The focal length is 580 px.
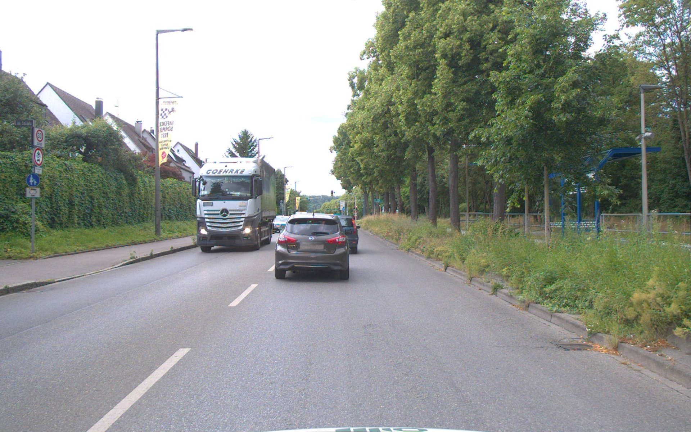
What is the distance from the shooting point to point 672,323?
257 inches

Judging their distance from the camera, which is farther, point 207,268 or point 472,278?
point 207,268

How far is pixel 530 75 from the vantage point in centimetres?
1404

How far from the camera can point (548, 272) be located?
9672 mm

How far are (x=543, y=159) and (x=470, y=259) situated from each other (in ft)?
9.23

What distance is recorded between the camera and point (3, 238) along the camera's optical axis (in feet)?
64.8

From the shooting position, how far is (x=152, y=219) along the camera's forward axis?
120ft

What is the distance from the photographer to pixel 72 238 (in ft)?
74.0

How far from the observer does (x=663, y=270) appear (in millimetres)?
6512

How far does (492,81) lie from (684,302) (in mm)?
9330

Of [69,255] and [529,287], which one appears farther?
[69,255]

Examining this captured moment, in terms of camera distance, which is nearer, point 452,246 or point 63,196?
point 452,246

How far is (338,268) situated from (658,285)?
7567mm

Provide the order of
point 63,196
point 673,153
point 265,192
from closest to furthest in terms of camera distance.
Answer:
point 63,196 < point 265,192 < point 673,153

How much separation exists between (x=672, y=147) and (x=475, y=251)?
24647 mm

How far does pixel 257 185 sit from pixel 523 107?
14350 millimetres

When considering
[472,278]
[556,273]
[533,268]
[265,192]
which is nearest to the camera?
[556,273]

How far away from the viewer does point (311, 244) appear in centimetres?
1302

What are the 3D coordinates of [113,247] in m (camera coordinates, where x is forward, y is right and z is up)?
(24.31, -9.95, -1.40)

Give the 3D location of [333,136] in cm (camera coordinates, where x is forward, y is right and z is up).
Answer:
(6121, -186, 758)

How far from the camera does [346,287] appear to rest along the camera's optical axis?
12.3 meters

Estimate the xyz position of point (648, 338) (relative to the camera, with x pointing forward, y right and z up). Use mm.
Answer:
(6515, 3335, -1344)

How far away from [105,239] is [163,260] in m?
5.97
